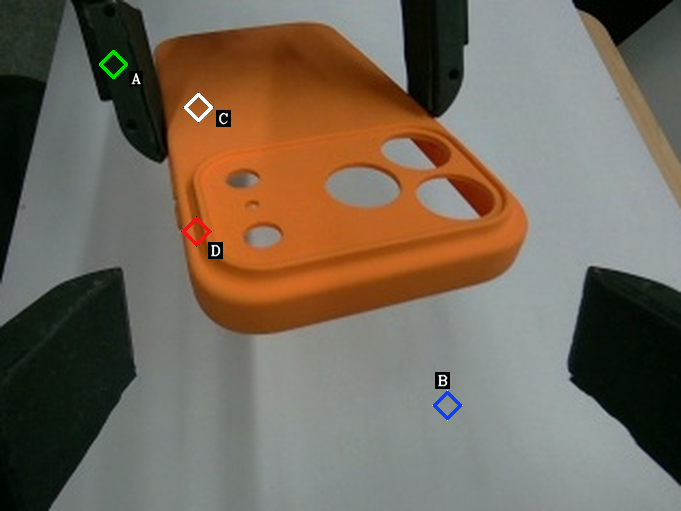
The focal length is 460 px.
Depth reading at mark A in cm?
11.2 centimeters
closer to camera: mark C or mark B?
mark C
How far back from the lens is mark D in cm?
9.5 centimeters
